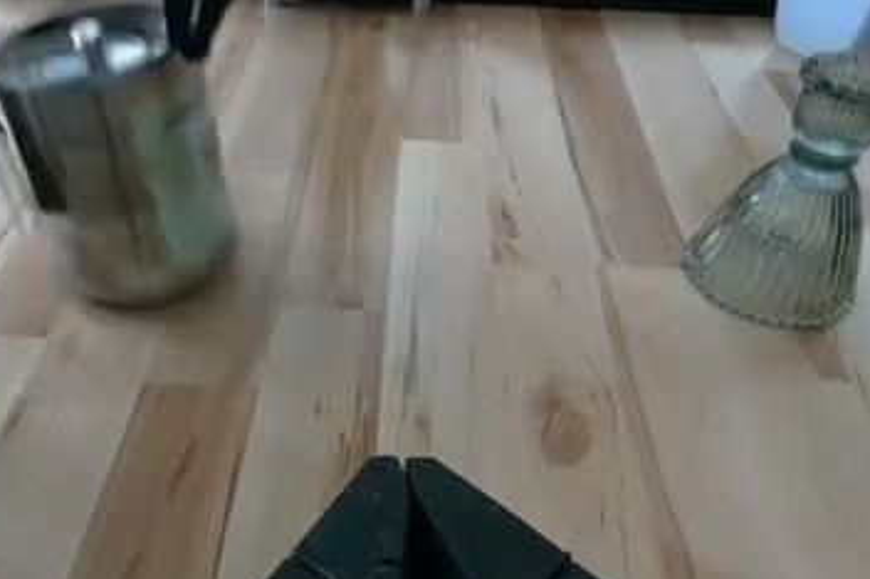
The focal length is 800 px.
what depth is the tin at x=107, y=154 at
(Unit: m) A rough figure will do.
about 0.29 m
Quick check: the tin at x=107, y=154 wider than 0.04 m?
yes
